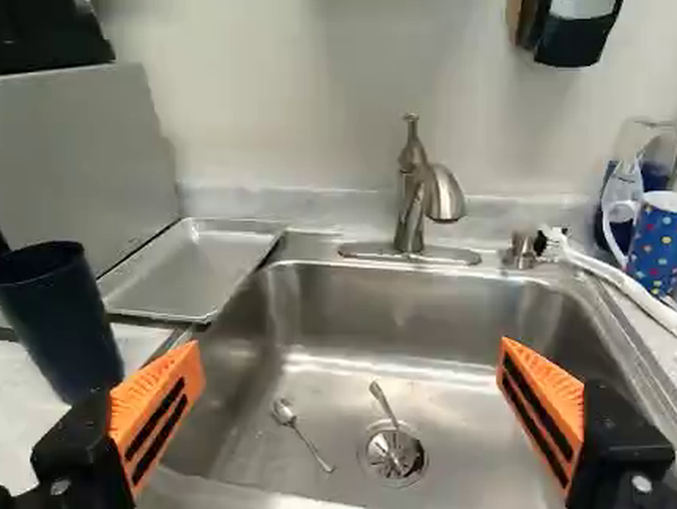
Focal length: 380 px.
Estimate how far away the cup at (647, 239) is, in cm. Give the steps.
Real size ≈ 13.5 cm
Edges: (629, 272), (674, 191)
Size in the image = √((674 − 629)² + (272 − 191)²) = 93 px
Distance = focal length × real size ÷ size in the image = 380 × 13.5 ÷ 93 = 55.2 cm
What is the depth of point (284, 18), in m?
0.640
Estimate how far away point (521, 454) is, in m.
0.580
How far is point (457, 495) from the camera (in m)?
0.535
